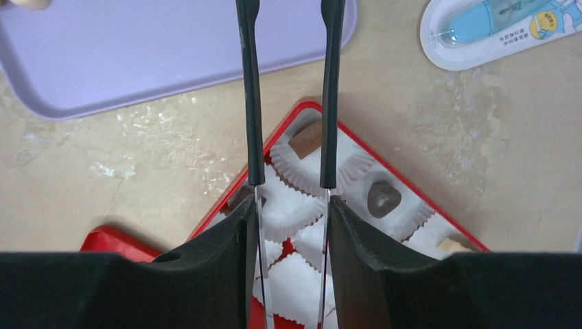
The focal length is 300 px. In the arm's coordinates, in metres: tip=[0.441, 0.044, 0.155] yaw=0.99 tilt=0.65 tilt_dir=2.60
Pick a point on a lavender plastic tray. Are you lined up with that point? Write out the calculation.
Lavender plastic tray: pixel (97, 56)
Spot straight below the gripper: (299, 152)
Offset right in the picture ≈ -0.179 m
Offset up in the picture ≈ 0.083 m
Picture right, in the arm's axes = (cos(yaw), sin(yaw)) = (cos(0.99), sin(0.99)) = (0.549, 0.836)
Picture up, in the arm's axes = (-sin(yaw), cos(yaw)) = (-0.836, 0.549)
Move = offset right × picture right + offset up × picture up = -0.179 × (0.549, 0.836) + 0.083 × (-0.836, 0.549) = (-0.168, -0.104) m
New position = tip + move = (0.441, 0.044) + (-0.168, -0.104) = (0.273, -0.060) m
Distance to move = √((-0.168)² + (-0.104)²) = 0.198 m
Lined up (within 0.02 m)? 0.198 ≥ 0.02, so no
